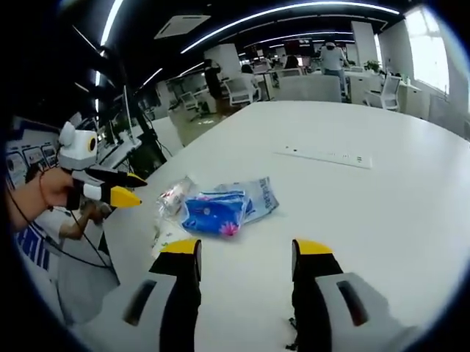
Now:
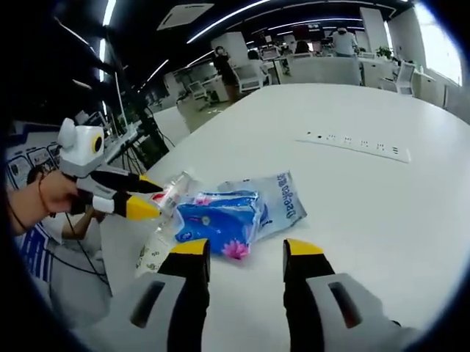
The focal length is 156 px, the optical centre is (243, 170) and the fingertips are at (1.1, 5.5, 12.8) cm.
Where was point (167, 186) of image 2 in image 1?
[171, 187]
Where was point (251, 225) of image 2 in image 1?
[240, 211]
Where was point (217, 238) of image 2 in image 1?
[214, 223]
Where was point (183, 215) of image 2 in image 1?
[189, 208]
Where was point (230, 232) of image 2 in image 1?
[224, 218]
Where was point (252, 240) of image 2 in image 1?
[241, 222]
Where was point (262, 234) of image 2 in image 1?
[248, 220]
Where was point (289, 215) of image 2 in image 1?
[267, 206]
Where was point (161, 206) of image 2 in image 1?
[170, 202]
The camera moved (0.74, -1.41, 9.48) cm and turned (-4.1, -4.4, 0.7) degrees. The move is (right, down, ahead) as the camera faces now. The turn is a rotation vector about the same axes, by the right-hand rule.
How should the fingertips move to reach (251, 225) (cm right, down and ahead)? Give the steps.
Match in image 1: (240, 211)
Lens distortion: small
Without the rotation = (240, 211) rotated by (4.1, 4.4, -0.7) degrees = (252, 199)
Parallax in y = 199 - 225 = -26 px
Pixels from centre = 199 - 170 = 29 px
Depth = (focal length × move down - pixels from centre × move ahead) / parallax = (156 × (-1.41) - 29 × 9.48) / (-26) = (-219.96 - 274.92) / (-26) = -494.88 / (-26) = 19.0 cm
Right of the camera ≈ 1.1 cm
Down from the camera ≈ 7.0 cm
From the fingertips = (right, down, depth) - fingertips = (1.1, 7.0, 19.0) - (1.1, 5.5, 12.8) = (0.0, 1.5, 6.2) cm
Between the fingers? no
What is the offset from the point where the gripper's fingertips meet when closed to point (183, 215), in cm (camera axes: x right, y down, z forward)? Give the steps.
Match in image 1: (189, 208)
Lens distortion: small
Without the rotation = (189, 208) rotated by (4.1, 4.4, -0.7) degrees = (203, 196)
Parallax in x = 203 - 183 = 20 px
Pixels from centre = 203 - 243 = -40 px
Depth = (focal length × move right - pixels from centre × move ahead) / parallax = (156 × 0.74 - (-40) × 9.48) / 20 = (115.44 - (-379.2)) / 20 = 494.64 / 20 = 24.7 cm
Right of the camera ≈ -10.3 cm
Down from the camera ≈ 7.7 cm
From the fingertips = (right, down, depth) - fingertips = (-10.3, 7.7, 24.7) - (1.1, 5.5, 12.8) = (-11.4, 2.2, 11.9) cm
Between the fingers? no
